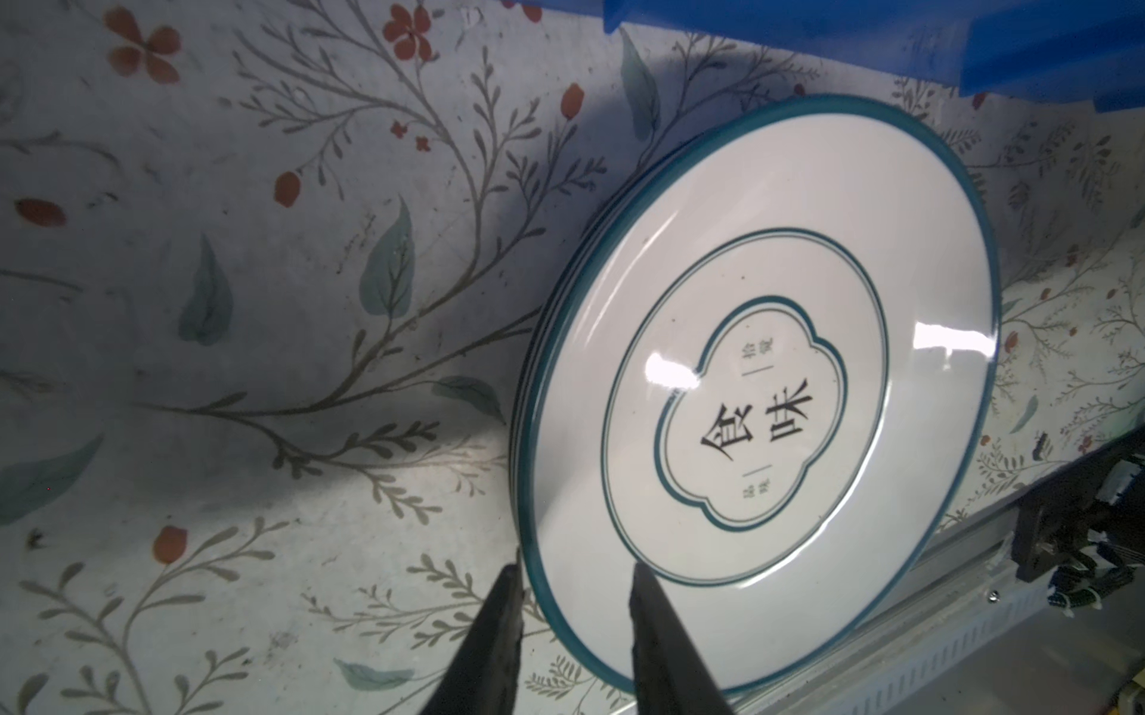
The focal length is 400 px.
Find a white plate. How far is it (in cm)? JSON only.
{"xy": [761, 373], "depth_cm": 14.9}
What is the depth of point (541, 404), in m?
0.105
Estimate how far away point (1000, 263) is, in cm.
21.0
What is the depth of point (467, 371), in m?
0.132
